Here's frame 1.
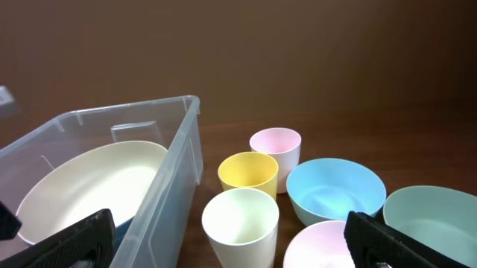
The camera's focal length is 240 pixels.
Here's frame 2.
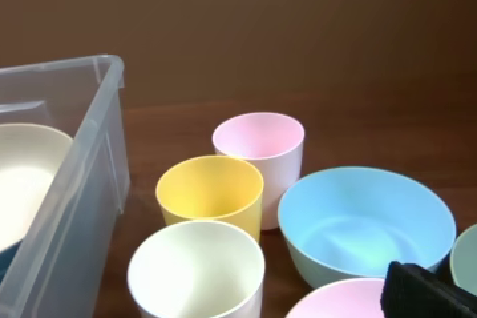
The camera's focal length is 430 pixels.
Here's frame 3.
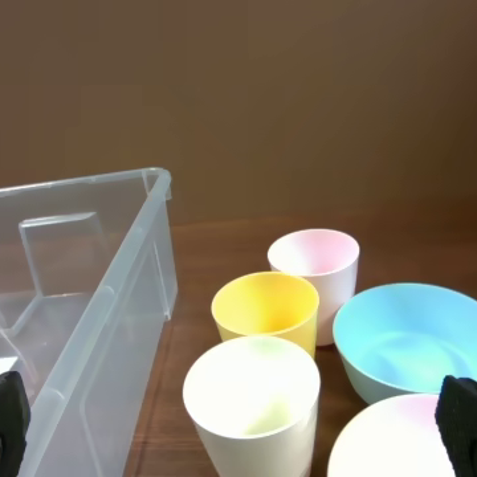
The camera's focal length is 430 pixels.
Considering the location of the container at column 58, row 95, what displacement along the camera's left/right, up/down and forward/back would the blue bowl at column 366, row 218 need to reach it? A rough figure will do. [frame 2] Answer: 288 millimeters left; 110 millimeters up; 97 millimeters forward.
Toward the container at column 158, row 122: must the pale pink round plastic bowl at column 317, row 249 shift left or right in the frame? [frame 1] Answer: Left.
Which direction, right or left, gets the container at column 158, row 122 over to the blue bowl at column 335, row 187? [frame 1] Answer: Right.
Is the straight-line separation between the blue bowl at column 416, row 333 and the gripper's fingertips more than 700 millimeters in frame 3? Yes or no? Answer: No.
